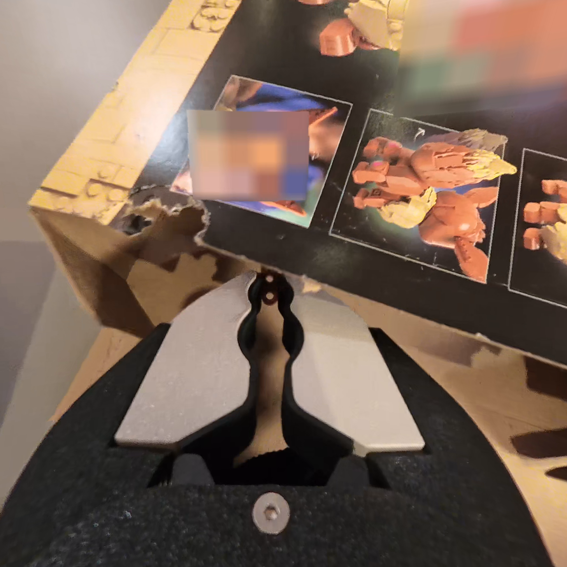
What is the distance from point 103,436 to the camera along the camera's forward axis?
6.1cm

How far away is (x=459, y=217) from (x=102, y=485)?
11.5 centimetres

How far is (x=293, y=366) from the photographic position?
0.08m

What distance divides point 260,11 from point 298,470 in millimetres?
201

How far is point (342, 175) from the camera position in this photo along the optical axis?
0.11m

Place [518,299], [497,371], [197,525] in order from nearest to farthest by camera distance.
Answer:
[197,525]
[518,299]
[497,371]

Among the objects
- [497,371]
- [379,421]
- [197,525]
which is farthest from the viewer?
[497,371]

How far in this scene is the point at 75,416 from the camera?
2.55 inches

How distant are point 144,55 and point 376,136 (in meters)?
0.10

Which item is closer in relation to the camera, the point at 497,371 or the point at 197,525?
the point at 197,525

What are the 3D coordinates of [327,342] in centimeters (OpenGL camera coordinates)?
(1.2, -1.7, -9.0)

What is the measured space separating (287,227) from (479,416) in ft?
0.44

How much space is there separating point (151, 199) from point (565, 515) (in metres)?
0.21

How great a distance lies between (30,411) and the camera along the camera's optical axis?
150mm

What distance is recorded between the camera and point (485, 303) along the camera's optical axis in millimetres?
91

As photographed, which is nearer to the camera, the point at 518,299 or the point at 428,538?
the point at 428,538

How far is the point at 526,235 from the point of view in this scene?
0.10 m

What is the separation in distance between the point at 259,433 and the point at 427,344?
0.314ft

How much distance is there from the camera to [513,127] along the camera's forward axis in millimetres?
117

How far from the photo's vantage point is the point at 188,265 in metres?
0.18

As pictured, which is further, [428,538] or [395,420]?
[395,420]

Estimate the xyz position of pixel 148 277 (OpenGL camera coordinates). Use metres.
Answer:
(-0.076, 0.003, -0.173)

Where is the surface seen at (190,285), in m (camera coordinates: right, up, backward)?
(-0.053, -0.002, -0.173)
